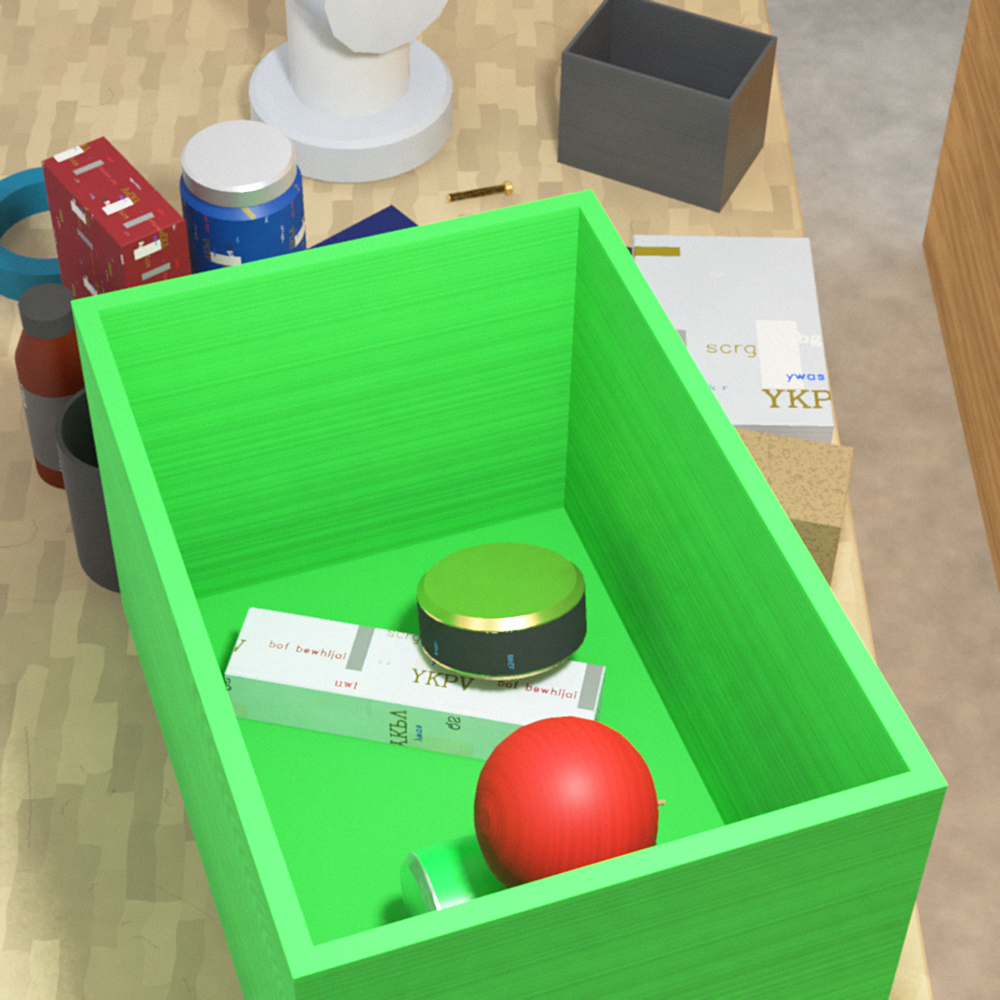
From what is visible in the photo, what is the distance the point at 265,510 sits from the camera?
3.797 ft

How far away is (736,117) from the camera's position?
1.380m

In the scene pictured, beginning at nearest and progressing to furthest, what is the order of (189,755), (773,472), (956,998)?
1. (189,755)
2. (773,472)
3. (956,998)

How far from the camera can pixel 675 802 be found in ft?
3.616

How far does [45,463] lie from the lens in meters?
1.236

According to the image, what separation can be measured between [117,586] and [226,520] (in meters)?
0.082

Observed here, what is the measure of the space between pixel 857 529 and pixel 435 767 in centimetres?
131.1

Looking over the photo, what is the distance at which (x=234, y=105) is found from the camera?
1492mm

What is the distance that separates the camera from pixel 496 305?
110.9 cm

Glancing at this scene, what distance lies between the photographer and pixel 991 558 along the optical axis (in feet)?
7.641

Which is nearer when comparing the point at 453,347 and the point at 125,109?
the point at 453,347

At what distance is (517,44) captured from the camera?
5.068 ft

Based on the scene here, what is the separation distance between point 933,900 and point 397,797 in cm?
106.3

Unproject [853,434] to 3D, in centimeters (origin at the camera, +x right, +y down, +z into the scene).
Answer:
(39.3, -7.3, 245.2)

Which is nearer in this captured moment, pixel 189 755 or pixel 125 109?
pixel 189 755

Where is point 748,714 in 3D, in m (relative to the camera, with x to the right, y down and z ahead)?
(0.115, 0.099, 1.018)

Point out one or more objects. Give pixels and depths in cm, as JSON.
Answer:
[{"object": "box", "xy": [390, 687], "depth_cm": 110.4}, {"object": "can", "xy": [502, 610], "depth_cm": 108.0}]

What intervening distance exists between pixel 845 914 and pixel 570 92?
0.679m
